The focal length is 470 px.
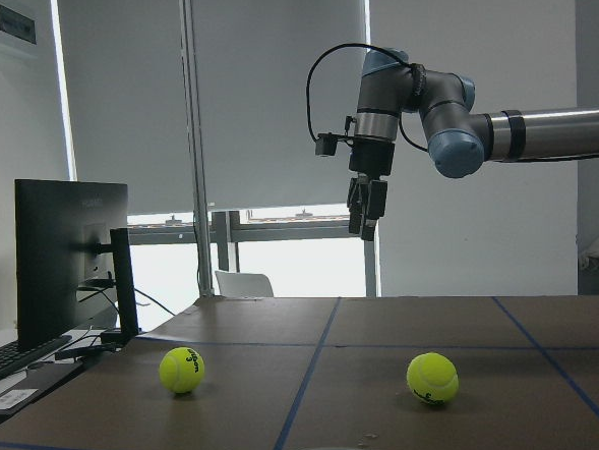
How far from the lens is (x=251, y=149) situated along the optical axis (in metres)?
2.58

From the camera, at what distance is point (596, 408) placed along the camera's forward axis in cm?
61.9

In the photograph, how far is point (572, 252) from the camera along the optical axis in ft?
7.45

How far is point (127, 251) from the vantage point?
110.0cm

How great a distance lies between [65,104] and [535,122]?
2673mm

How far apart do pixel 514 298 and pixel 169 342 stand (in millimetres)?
845

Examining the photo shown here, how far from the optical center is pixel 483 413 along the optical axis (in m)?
0.62

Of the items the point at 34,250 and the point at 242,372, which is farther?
the point at 34,250

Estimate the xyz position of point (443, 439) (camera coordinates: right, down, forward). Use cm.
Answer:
(17.3, 25.6, 56.3)

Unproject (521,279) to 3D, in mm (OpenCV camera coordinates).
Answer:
(1088, 267, 2318)

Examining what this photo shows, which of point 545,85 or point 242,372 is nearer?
point 242,372

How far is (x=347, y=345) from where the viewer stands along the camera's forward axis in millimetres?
908

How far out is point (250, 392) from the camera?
715mm

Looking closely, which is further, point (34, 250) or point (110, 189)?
point (110, 189)

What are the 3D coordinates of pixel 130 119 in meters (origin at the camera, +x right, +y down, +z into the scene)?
(-0.954, -0.595, 2.670)

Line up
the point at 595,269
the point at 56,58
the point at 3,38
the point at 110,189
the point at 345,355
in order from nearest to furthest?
the point at 345,355 < the point at 110,189 < the point at 3,38 < the point at 595,269 < the point at 56,58

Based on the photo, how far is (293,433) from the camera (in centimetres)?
59.4

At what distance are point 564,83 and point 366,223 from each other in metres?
1.95

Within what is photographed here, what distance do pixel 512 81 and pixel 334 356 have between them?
1.94m

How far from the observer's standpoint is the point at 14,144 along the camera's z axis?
2316 millimetres

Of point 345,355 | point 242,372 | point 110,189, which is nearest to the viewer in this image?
point 242,372

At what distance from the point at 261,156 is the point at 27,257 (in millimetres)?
1799

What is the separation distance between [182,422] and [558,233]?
2.17 m
